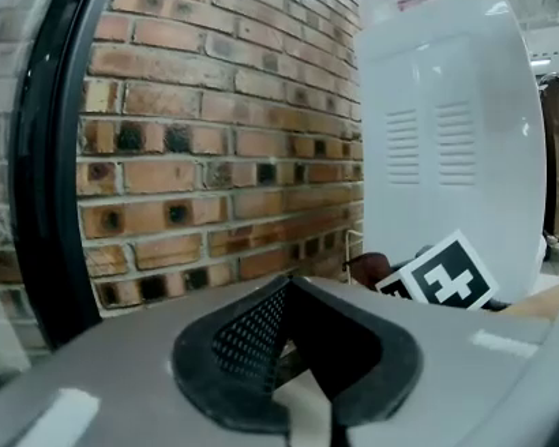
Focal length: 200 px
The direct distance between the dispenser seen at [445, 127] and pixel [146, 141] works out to 44 centimeters.
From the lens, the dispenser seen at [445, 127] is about 22 centimeters away.
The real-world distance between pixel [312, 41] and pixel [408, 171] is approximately 41 centimeters.
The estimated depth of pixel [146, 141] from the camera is 26 centimeters.
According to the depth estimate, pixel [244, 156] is 36 centimeters from the camera.
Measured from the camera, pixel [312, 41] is 39 centimeters away.
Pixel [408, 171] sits 27 centimeters from the camera.
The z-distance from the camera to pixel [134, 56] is 21 centimeters.
